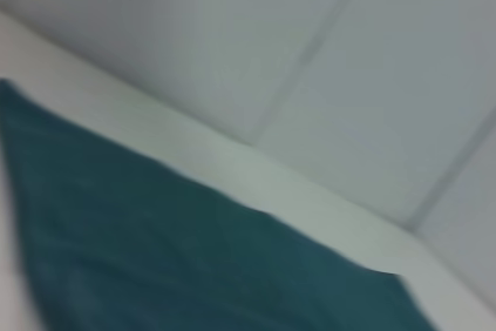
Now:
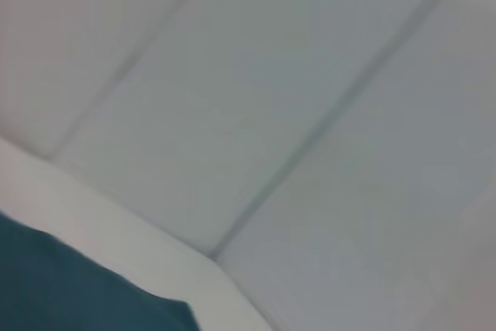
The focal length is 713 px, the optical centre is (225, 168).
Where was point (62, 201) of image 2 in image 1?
[270, 183]
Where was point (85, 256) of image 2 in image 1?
[301, 233]
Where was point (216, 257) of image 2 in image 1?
[414, 230]
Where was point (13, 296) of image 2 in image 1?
[255, 271]
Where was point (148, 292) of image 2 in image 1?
[361, 265]
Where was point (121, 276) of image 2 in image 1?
[335, 250]
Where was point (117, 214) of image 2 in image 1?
[317, 192]
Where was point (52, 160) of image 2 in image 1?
[253, 145]
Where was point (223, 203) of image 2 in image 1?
[417, 175]
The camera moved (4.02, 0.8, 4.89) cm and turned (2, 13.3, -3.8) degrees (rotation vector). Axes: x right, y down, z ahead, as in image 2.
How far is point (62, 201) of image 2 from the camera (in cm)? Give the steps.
Same point in image 1: (270, 183)
Lens distortion: small
Corrected for the turn = (270, 183) rotated by (-2, -13.3, 3.8) degrees = (101, 206)
Parallax in x = 101 − 62 = 39 px
Pixels from centre = 101 − 225 = -124 px
Depth = (focal length × move right − pixels from centre × move ahead) ÷ parallax = (713 × 4.02 − (-124) × 4.89) ÷ 39 = (2866.26 − (-606.36)) ÷ 39 = 3472.62 ÷ 39 = 89.0 cm
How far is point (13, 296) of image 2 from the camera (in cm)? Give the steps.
Same point in image 1: (255, 271)
Lens distortion: small
Corrected for the turn = (255, 271) rotated by (-2, -13.3, 3.8) degrees = (80, 295)
Parallax in x = 80 − 13 = 67 px
Pixels from centre = 80 − 225 = -145 px
Depth = (focal length × move right − pixels from centre × move ahead) ÷ parallax = (713 × 4.02 − (-145) × 4.89) ÷ 67 = (2866.26 − (-709.05)) ÷ 67 = 3575.31 ÷ 67 = 53.4 cm
